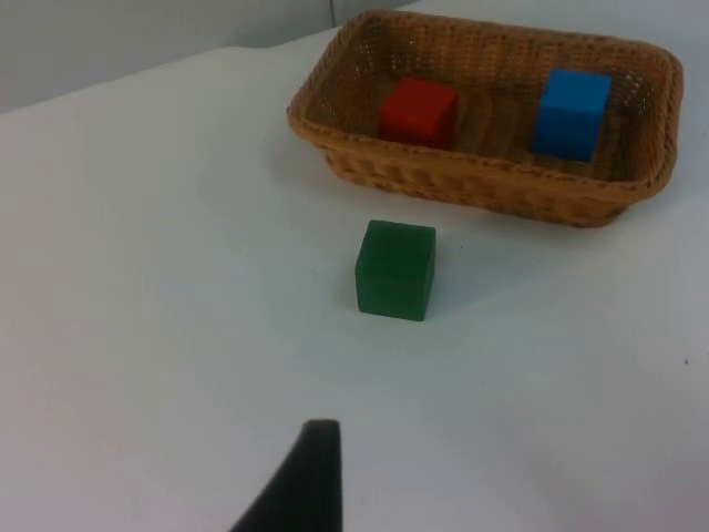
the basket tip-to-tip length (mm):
295
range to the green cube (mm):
456
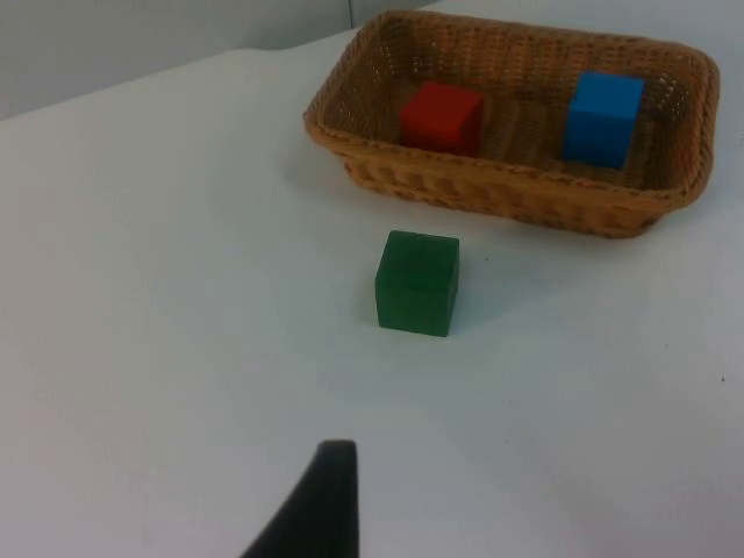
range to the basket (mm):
527
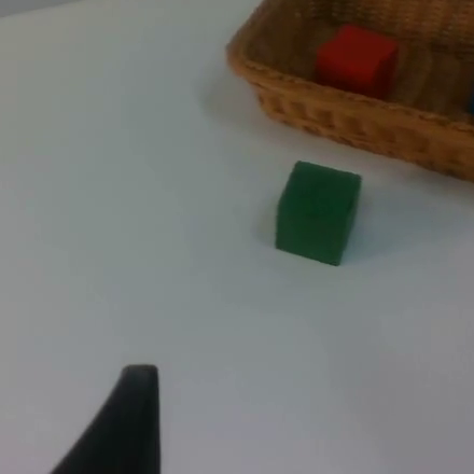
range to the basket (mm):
525
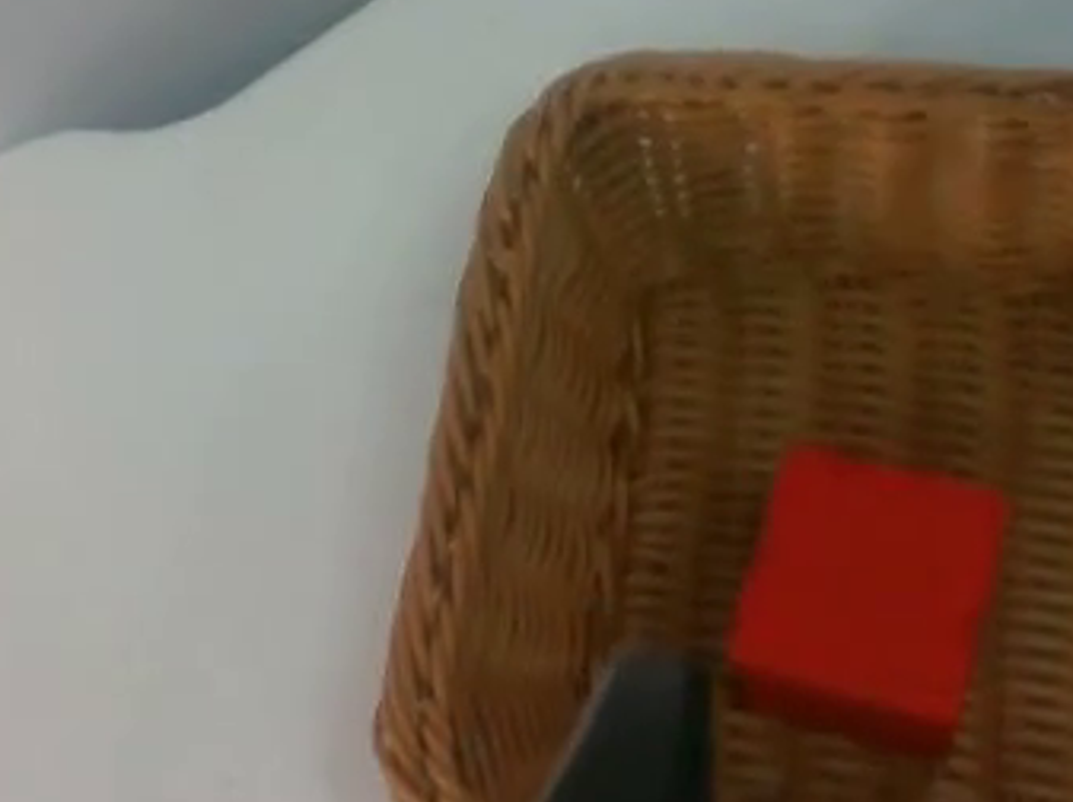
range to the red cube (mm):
408
